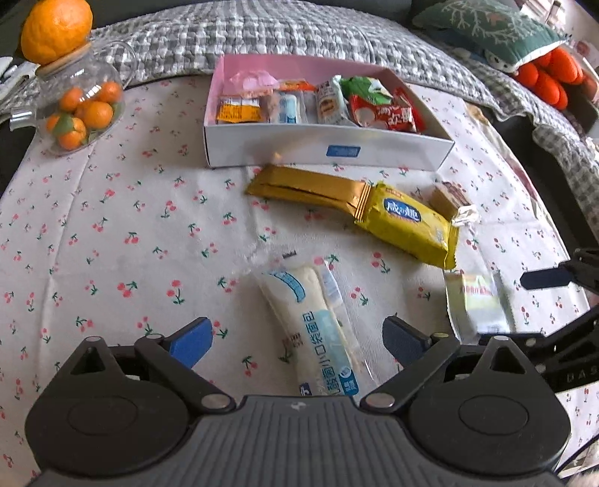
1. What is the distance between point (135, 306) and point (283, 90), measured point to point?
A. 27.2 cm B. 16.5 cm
A. 27.2 cm
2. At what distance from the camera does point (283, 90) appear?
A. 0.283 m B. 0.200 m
A. 0.283 m
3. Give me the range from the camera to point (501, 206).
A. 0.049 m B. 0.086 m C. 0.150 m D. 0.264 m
D. 0.264 m
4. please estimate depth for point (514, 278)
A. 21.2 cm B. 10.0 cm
A. 21.2 cm
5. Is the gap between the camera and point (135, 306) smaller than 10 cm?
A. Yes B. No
B. No
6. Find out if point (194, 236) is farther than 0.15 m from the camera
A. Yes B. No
A. Yes
